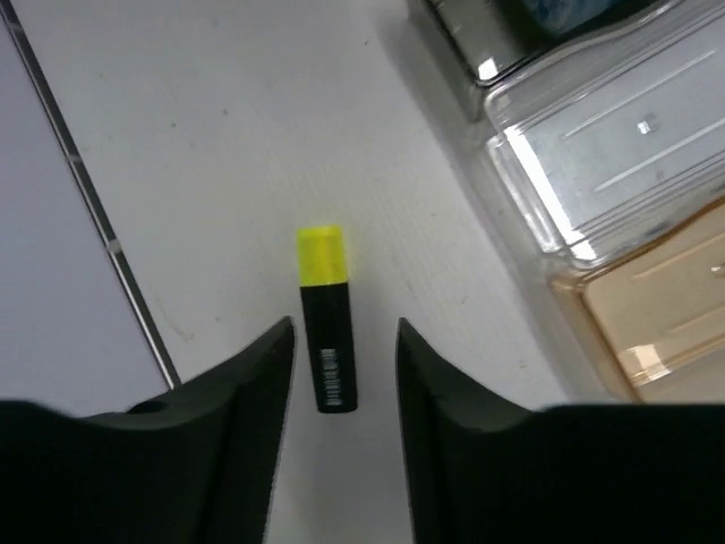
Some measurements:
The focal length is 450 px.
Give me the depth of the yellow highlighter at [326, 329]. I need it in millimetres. It's roughly 248 millimetres from the lens.
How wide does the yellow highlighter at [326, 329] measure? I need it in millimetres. 26 millimetres or so.
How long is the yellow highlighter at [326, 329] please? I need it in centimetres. 10.5 centimetres.
